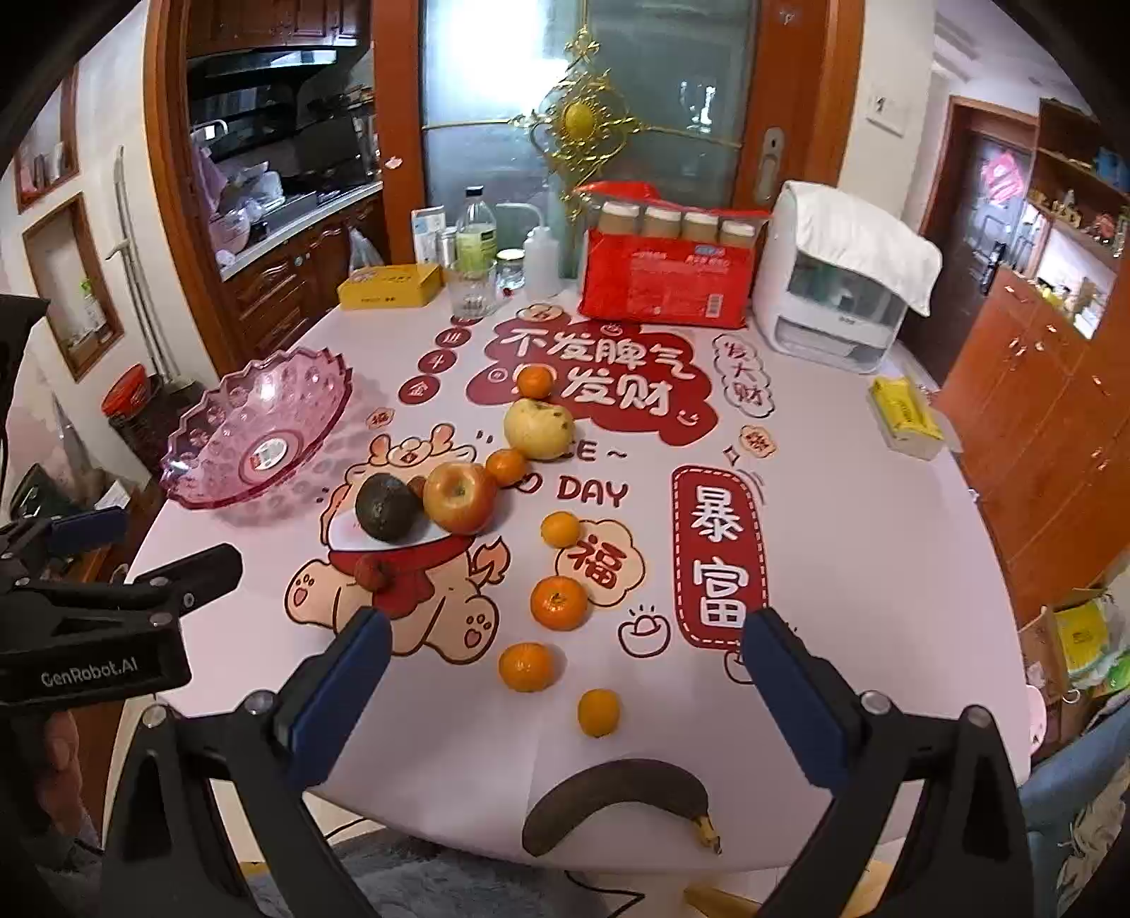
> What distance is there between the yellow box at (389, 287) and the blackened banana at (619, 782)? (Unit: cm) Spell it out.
Seventy-seven centimetres
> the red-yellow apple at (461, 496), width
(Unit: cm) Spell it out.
Six centimetres
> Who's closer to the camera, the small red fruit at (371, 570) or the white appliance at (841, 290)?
The small red fruit
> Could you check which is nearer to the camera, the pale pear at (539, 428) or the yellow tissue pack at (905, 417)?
The pale pear
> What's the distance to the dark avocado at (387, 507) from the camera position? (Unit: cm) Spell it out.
Thirty-five centimetres
